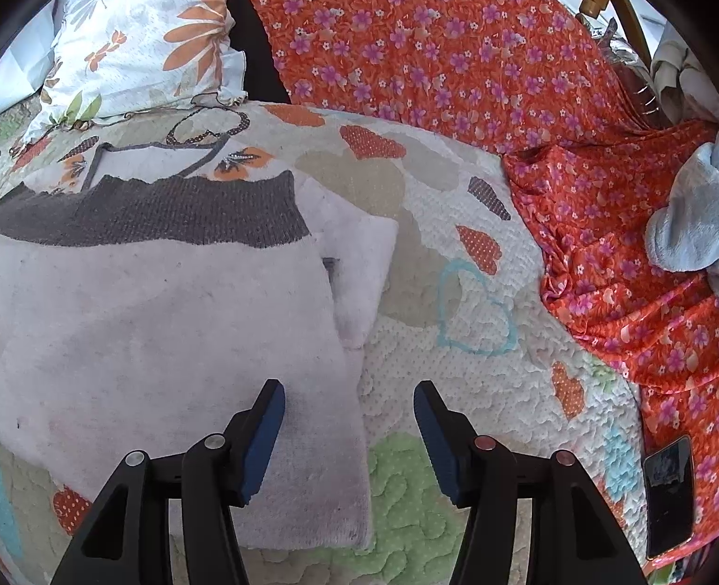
measured depth of the point at (x=216, y=136) = 25.4 cm
sensor-to-point at (x=190, y=392) distance = 10.6 cm
the point at (x=446, y=106) observed depth = 40.0 cm
farther object (the point at (x=508, y=270) | the point at (x=329, y=287)) = The point at (x=508, y=270)
